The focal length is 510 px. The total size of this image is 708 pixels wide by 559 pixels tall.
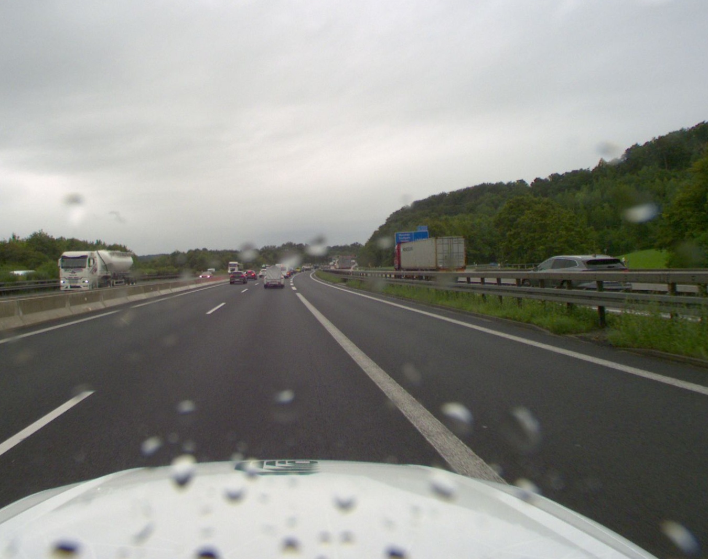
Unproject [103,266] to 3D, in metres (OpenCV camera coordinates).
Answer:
(-22.70, -1.08, 42.51)

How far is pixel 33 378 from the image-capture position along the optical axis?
6738 mm

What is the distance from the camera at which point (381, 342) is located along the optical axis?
10.7 meters

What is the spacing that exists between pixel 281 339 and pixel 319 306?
9.85m

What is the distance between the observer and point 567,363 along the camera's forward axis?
8.62 meters

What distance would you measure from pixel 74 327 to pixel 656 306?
13.7m

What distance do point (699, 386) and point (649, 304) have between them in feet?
11.3

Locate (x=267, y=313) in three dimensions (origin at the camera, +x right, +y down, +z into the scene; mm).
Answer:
(-3250, 1181, 18104)

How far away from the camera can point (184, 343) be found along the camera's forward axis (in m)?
10.4

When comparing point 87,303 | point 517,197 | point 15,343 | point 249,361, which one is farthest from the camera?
point 517,197

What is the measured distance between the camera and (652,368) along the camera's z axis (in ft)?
27.1

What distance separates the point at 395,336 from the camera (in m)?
11.7

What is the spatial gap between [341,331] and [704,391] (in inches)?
287

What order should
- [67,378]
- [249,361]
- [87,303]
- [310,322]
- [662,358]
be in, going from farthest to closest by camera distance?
[87,303] > [310,322] > [662,358] > [249,361] > [67,378]

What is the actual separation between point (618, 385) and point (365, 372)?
3.13 meters

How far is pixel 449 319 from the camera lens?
15.6 m

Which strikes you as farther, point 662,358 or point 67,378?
point 662,358

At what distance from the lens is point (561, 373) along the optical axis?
308 inches

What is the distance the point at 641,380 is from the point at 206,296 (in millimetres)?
24984

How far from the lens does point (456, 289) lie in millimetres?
20840

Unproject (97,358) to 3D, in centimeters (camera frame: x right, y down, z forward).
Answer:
(-457, 139, 838)

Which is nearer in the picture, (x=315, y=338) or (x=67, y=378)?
(x=67, y=378)

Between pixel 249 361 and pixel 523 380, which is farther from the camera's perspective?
pixel 249 361
